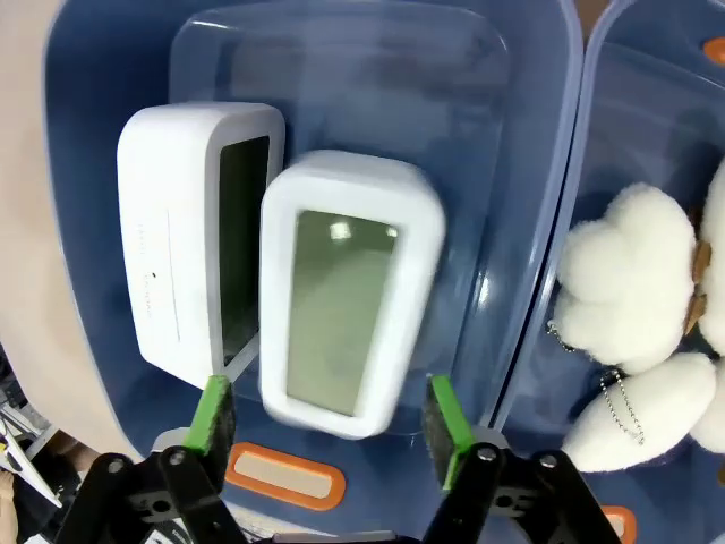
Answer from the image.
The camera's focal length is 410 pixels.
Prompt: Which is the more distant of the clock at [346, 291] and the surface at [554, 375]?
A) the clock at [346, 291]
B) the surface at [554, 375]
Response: B)

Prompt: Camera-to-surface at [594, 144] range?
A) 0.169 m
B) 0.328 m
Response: A)

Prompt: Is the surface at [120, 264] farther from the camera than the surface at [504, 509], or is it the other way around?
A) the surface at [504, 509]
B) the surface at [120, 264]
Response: B)

